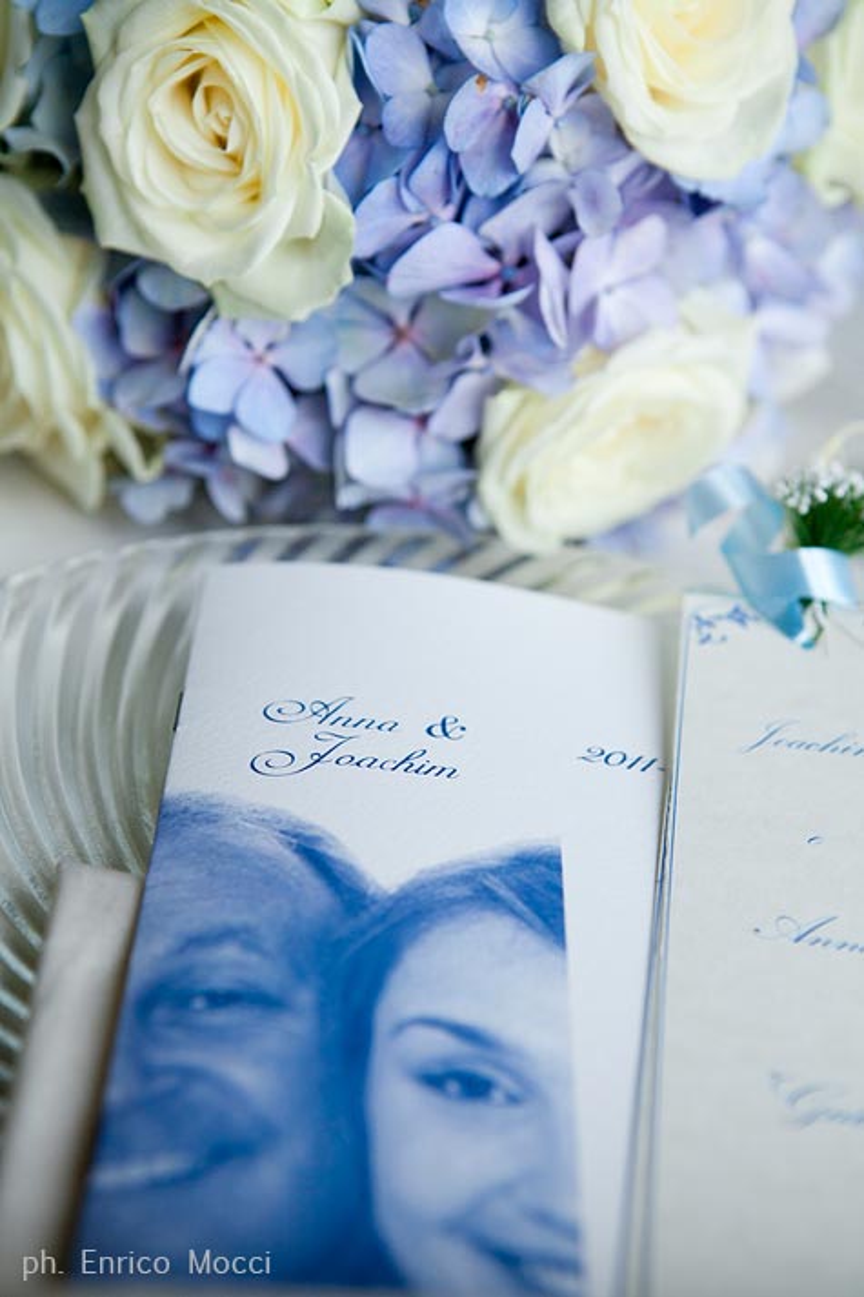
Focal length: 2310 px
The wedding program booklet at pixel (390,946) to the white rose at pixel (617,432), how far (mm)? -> Estimated: 156 millimetres.
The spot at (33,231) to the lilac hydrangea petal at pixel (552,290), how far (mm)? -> Estimated: 119 millimetres.
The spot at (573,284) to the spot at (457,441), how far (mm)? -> Estimated: 52 millimetres.
